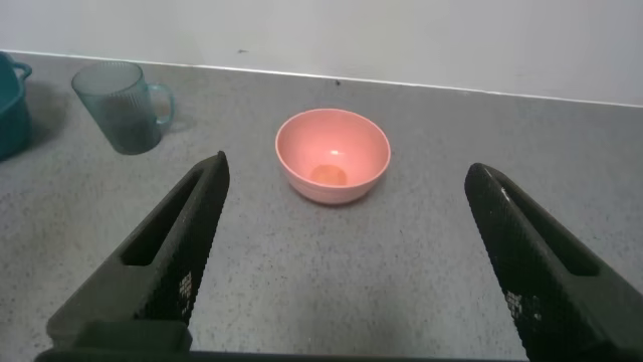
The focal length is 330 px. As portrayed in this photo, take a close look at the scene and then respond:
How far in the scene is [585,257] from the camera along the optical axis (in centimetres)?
7.9

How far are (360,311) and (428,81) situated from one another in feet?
1.644

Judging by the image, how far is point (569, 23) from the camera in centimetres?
57.3

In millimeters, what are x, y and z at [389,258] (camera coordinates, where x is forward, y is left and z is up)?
(392, -84, -89)

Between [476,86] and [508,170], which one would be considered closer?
[508,170]

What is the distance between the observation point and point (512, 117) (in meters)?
0.618

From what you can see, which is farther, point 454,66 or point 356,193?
point 454,66

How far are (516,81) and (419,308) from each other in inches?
21.35

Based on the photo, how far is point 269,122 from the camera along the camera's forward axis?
557 mm

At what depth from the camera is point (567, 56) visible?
61.5 centimetres

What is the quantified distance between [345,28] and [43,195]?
536 mm

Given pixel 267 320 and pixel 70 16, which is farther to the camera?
pixel 70 16

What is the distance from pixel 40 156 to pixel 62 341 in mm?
548

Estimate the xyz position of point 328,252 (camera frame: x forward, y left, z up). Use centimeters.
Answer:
(39.2, -1.1, -8.2)

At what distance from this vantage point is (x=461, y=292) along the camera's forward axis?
36.8 cm

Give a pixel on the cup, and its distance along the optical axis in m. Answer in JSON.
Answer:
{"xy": [121, 106], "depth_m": 0.422}

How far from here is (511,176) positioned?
1.657 feet

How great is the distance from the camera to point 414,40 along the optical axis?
607mm
